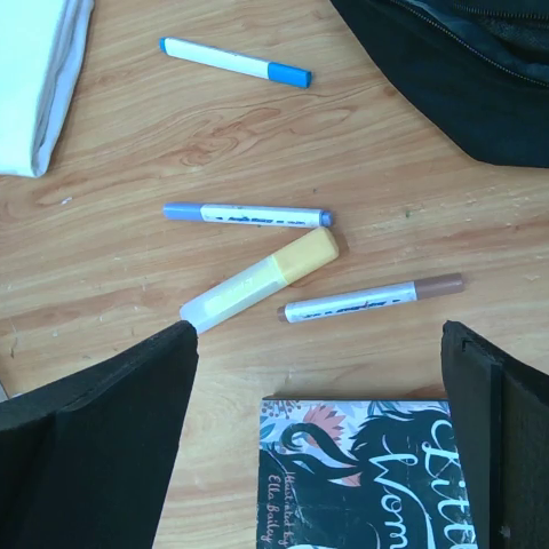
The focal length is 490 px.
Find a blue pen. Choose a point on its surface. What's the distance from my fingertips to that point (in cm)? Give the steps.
Where the fingertips would meet: at (317, 336), depth ≈ 14.9 cm
Blue pen: at (247, 214), depth ≈ 34.0 cm
Ahead = object depth - fingertip depth = 34.0 - 14.9 = 19.1 cm
Right of the fingertips ≈ -5.6 cm
Down from the fingertips ≈ -5.9 cm
Straight-line distance = √(ahead² + right² + down²) = √(19.1² + (-5.6)² + (-5.9)²) = 20.8 cm
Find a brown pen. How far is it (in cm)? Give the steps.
Location: (372, 300)
Edge pixels: (285, 314), (463, 281)
Size in the image = √((463 - 285)² + (314 - 281)²) = 181 px
Actual size ≈ 11.7 cm
Depth = focal length × actual size / size in the image = 490 × 11.7 / 181 = 31.7 cm
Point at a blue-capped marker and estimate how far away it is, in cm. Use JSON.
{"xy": [235, 61], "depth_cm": 36.0}
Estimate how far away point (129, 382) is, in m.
0.10
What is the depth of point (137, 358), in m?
0.11
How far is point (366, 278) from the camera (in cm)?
33.0
